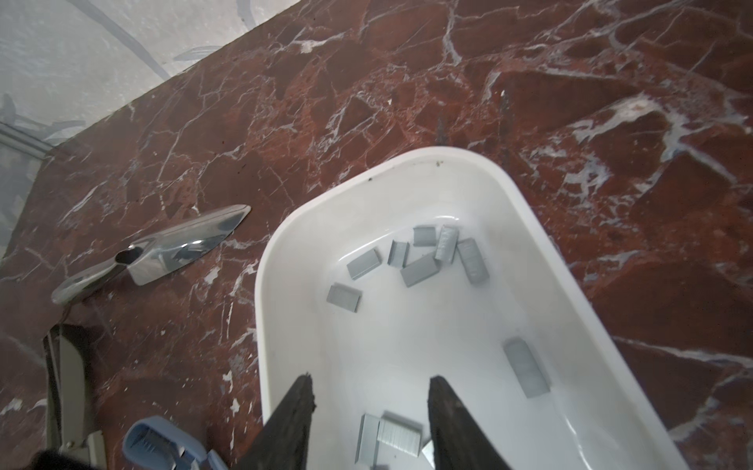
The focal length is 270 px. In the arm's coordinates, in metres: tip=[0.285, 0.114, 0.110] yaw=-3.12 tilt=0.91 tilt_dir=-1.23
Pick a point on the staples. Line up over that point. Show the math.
Staples: at (420, 268)
Spot straight below the gripper: (420, 369)
Error right in the picture ~ 0.006 m
Error up in the picture ~ 0.064 m
Picture right, in the arm's axes = (cos(yaw), sin(yaw)) = (cos(-3.12), sin(-3.12)) = (-1.000, -0.022)
Picture up, in the arm's axes = (-sin(yaw), cos(yaw)) = (0.022, -1.000)
Move = error right * picture right + error up * picture up = 0.006 * (-1.000, -0.022) + 0.064 * (0.022, -1.000) = (-0.005, -0.064) m
New position = tip + move = (0.285, 0.114) + (-0.005, -0.064) = (0.280, 0.050) m
Distance to move = sqrt((-0.005)**2 + (-0.064)**2) = 0.064 m
Lined up to begin with (within 0.02 m)? 0.064 >= 0.02, so no
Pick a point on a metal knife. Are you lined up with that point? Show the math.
Metal knife: at (171, 252)
Spot straight below the gripper: (420, 369)
Error right in the picture ~ -0.270 m
Error up in the picture ~ 0.111 m
Picture right, in the arm's axes = (cos(yaw), sin(yaw)) = (cos(-3.12), sin(-3.12)) = (-1.000, -0.022)
Picture up, in the arm's axes = (-sin(yaw), cos(yaw)) = (0.022, -1.000)
Move = error right * picture right + error up * picture up = -0.270 * (-1.000, -0.022) + 0.111 * (0.022, -1.000) = (0.272, -0.105) m
New position = tip + move = (0.285, 0.114) + (0.272, -0.105) = (0.557, 0.009) m
Distance to move = sqrt(0.272**2 + (-0.105)**2) = 0.292 m
Lined up (within 0.02 m)? 0.292 >= 0.02, so no
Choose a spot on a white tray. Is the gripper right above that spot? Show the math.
White tray: at (261, 325)
Spot straight below the gripper: (420, 369)
Error right in the picture ~ -0.082 m
Error up in the picture ~ 0.026 m
Picture right, in the arm's axes = (cos(yaw), sin(yaw)) = (cos(-3.12), sin(-3.12)) = (-1.000, -0.022)
Picture up, in the arm's axes = (-sin(yaw), cos(yaw)) = (0.022, -1.000)
Move = error right * picture right + error up * picture up = -0.082 * (-1.000, -0.022) + 0.026 * (0.022, -1.000) = (0.083, -0.024) m
New position = tip + move = (0.285, 0.114) + (0.083, -0.024) = (0.368, 0.090) m
Distance to move = sqrt(0.083**2 + (-0.024)**2) = 0.086 m
Lined up (within 0.02 m)? 0.086 >= 0.02, so no
